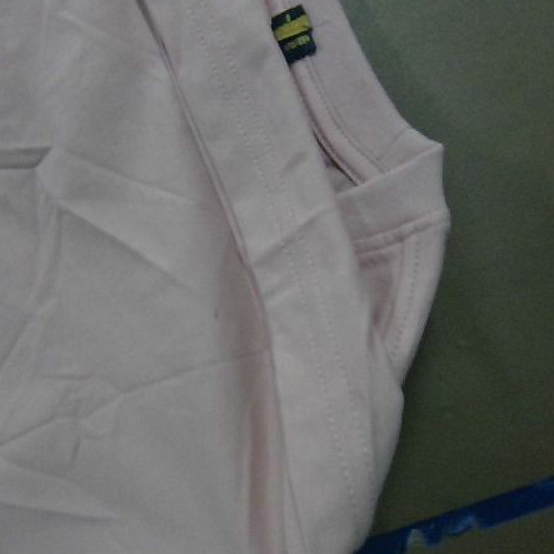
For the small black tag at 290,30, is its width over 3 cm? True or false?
False.

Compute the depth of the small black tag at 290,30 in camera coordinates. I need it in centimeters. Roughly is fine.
Approximately 20 cm.

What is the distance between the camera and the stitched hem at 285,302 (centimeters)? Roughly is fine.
The depth is 18 cm.

